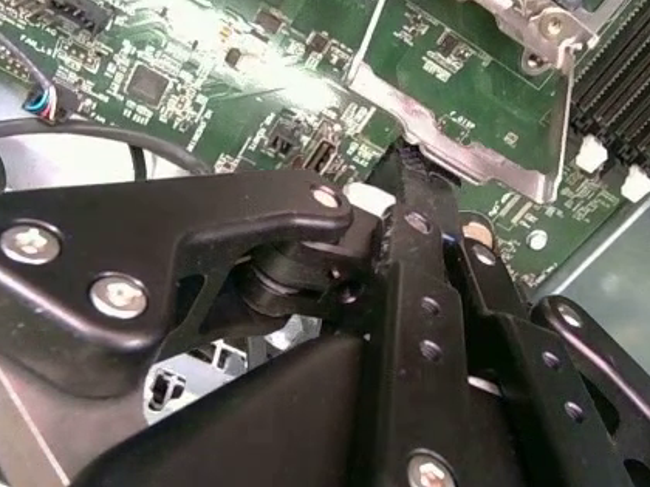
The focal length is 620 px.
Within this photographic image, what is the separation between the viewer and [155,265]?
0.079 m

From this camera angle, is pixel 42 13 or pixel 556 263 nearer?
pixel 42 13

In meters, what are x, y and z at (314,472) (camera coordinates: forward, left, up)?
(0.066, 0.001, -0.024)

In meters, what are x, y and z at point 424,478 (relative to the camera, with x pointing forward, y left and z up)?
(0.063, -0.010, -0.024)

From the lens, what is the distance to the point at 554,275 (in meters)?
0.235

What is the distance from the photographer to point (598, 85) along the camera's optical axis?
0.617ft

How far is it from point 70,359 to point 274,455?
24 millimetres

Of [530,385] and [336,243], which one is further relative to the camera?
[336,243]

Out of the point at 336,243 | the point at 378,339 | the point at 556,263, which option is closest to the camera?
the point at 378,339

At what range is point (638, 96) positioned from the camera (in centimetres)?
19.1

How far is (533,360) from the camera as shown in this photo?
91 mm

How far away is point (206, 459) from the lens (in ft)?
0.201

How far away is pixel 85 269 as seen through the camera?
72mm

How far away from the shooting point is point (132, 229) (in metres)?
0.082

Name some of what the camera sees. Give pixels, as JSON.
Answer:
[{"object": "cpu cover", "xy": [496, 158]}]

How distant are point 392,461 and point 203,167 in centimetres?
15.4

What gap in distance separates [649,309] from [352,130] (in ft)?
0.368

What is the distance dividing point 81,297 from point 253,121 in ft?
0.477
